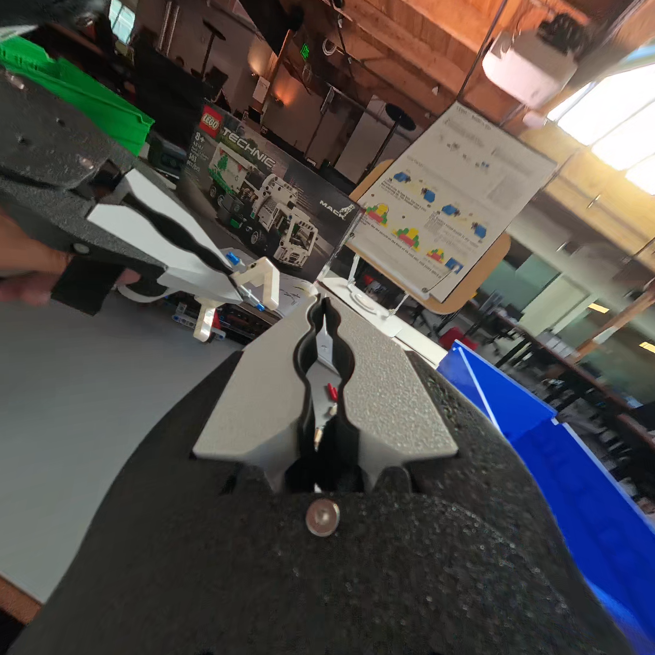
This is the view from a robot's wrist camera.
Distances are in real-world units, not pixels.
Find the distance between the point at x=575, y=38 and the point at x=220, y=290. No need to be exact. 383 centimeters
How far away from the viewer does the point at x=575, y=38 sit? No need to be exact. 229 centimeters
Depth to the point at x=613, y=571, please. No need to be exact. 29 centimeters
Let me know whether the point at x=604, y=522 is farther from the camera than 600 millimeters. No
